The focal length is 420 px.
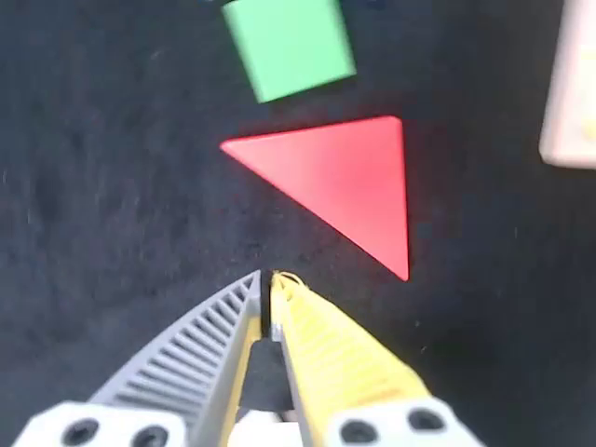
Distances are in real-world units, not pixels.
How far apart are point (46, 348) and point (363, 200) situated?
165 mm

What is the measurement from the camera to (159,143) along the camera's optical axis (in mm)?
170

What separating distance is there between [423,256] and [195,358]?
12.1 centimetres

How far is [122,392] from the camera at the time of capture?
0.267 feet

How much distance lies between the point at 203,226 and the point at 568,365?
0.600 ft

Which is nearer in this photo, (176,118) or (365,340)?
(365,340)

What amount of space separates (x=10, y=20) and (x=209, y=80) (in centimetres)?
7.7

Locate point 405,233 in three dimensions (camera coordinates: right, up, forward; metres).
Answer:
(0.046, -0.004, 0.180)

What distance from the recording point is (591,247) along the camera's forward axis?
180 millimetres

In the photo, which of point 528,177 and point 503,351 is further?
point 503,351

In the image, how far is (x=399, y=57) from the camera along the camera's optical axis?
0.158 m

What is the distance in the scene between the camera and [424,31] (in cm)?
15.5

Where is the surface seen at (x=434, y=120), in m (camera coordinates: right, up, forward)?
(0.054, 0.040, 0.165)

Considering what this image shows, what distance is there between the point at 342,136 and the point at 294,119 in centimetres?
2.0

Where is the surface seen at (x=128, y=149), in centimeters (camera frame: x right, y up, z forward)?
(-6.9, 3.0, 17.1)

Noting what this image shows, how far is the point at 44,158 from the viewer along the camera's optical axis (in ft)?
0.568

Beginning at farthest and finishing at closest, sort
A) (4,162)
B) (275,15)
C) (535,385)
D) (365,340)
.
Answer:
(535,385)
(4,162)
(275,15)
(365,340)

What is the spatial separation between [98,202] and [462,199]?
15.3 cm

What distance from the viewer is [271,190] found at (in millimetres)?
175

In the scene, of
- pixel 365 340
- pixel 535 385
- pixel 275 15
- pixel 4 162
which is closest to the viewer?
pixel 365 340

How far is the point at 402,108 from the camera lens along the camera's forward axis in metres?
0.164

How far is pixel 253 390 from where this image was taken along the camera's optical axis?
0.205m

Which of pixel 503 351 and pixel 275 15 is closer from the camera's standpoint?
pixel 275 15
